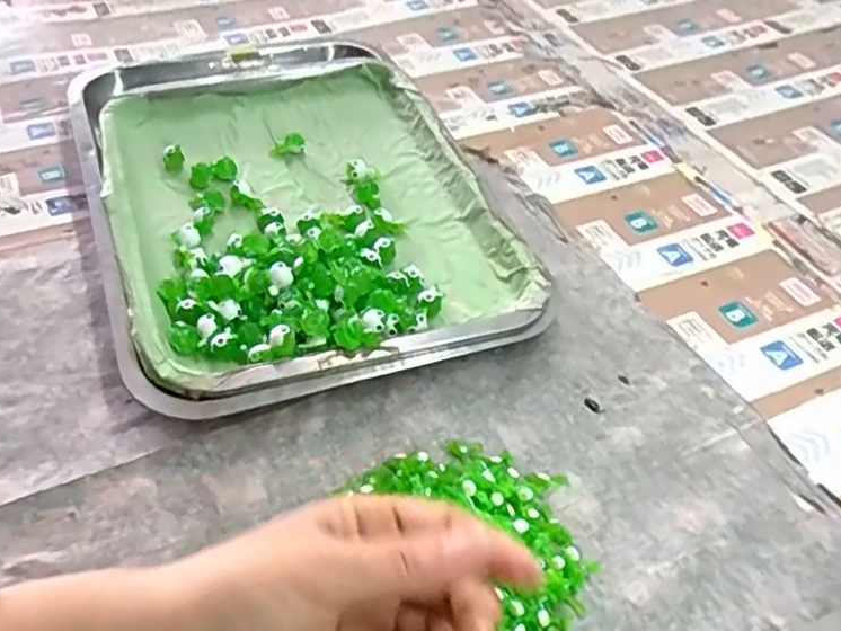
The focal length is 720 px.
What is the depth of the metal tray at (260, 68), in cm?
50.8
